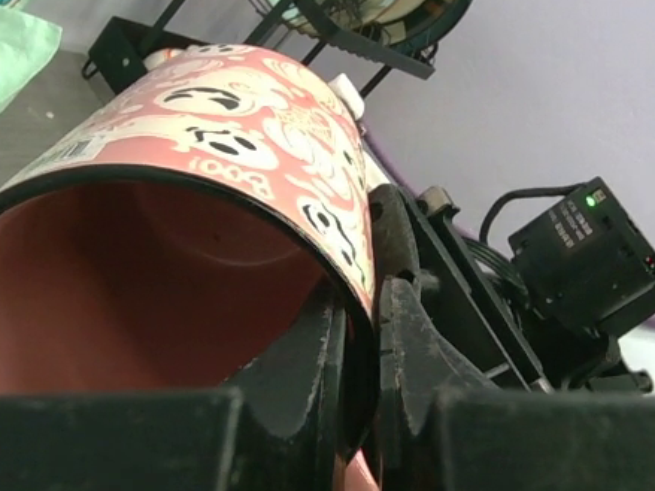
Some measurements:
Estimate the distance between the camera and the point at (166, 85).
14.1 centimetres
From where this photo was taken, how far away is the point at (540, 354)?
30.4 centimetres
Give the depth of the point at (597, 90) relative to the camera.
76.8 centimetres
